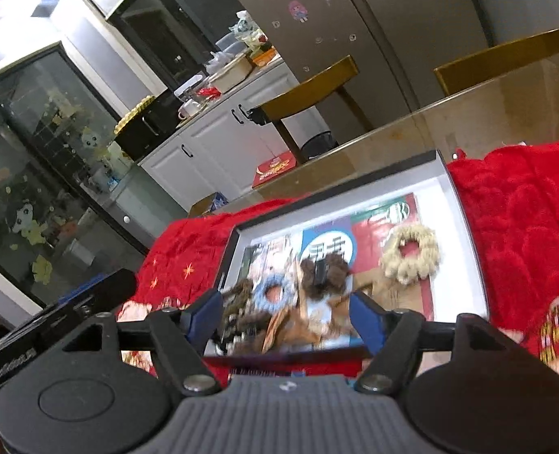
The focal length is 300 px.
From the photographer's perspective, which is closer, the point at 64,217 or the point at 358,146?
the point at 358,146

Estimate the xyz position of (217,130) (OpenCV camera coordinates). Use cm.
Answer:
(-40.5, -62.5, 188.0)

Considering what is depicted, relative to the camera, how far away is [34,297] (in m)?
1.227

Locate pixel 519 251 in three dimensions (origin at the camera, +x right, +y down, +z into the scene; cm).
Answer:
(22.1, 2.4, 21.5)

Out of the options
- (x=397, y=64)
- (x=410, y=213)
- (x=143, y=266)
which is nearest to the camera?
(x=410, y=213)

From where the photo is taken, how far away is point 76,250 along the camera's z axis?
1.617m

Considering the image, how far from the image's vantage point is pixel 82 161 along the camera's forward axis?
5.946ft

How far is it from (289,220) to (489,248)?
275mm

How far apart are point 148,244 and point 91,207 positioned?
0.518 metres

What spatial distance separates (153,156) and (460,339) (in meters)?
2.282

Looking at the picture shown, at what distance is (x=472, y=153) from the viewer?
345 millimetres

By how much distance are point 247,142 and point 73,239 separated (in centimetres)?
131.9

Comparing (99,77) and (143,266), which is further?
(99,77)

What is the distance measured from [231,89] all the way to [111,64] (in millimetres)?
1177

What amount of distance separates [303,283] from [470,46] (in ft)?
4.604

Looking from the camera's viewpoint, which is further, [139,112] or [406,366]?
[139,112]

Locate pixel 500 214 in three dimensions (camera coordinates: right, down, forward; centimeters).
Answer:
(22.6, -1.2, 25.1)

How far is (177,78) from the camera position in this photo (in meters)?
2.130

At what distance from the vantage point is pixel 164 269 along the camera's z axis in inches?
24.65

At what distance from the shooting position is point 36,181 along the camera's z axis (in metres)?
1.451

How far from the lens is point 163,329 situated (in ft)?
0.266

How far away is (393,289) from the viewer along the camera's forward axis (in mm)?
279

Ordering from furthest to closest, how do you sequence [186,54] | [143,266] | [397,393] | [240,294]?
[186,54] → [143,266] → [240,294] → [397,393]
